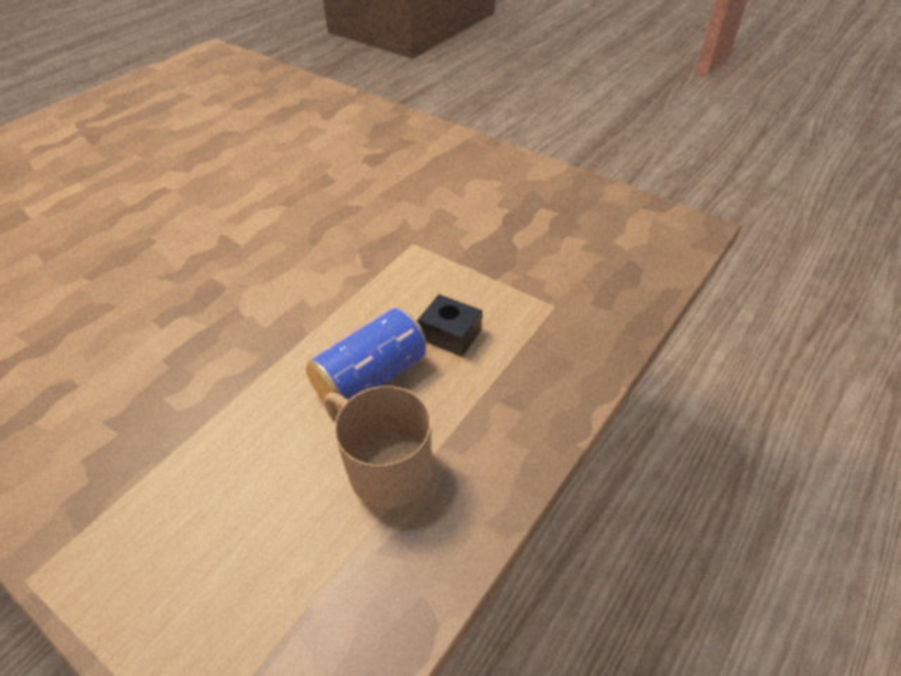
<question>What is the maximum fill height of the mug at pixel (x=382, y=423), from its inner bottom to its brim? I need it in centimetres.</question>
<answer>7.3 cm</answer>
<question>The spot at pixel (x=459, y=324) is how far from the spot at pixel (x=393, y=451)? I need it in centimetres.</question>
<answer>16.9 cm</answer>
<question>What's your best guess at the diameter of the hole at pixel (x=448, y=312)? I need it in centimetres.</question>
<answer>2.5 cm</answer>
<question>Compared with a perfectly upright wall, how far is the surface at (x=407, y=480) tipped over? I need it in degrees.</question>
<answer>2°</answer>
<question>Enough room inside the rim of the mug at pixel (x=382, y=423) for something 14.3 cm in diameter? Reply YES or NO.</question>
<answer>NO</answer>
